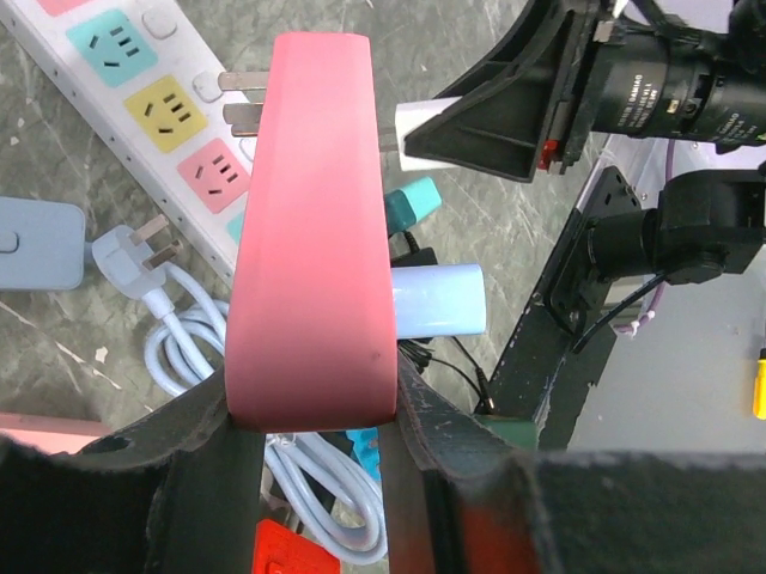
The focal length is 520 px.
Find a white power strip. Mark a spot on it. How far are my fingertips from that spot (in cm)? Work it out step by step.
Where the fingertips would meet: pixel (326, 351), depth: about 14.9 cm
White power strip: pixel (122, 53), depth: about 27.4 cm
Forward = object depth - fingertip depth = 27.4 - 14.9 = 12.5 cm
Right of the fingertips: about -11.5 cm
Down from the fingertips: about -14.4 cm
Total distance = sqrt(forward^2 + right^2 + down^2) = sqrt(12.5^2 + (-11.5)^2 + (-14.4)^2) = 22.3 cm
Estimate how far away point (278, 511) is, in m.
0.327
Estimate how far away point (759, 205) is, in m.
0.394
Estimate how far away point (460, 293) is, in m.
0.188
